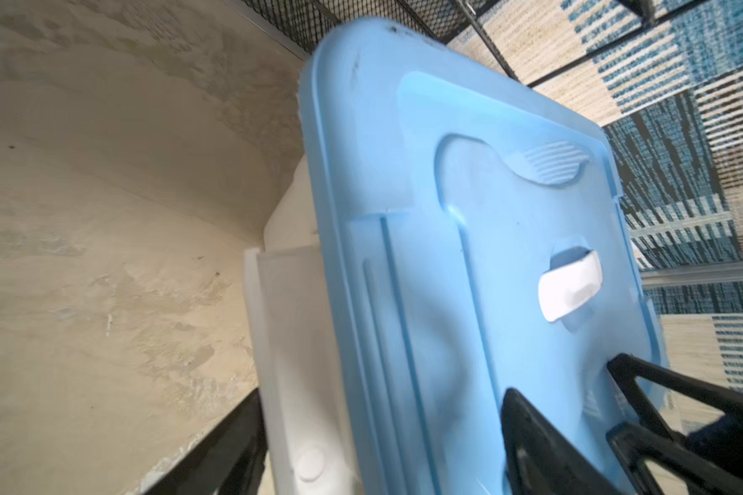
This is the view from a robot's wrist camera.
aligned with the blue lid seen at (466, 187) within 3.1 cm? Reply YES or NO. NO.
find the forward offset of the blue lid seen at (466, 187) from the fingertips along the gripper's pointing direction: 5.7 cm.
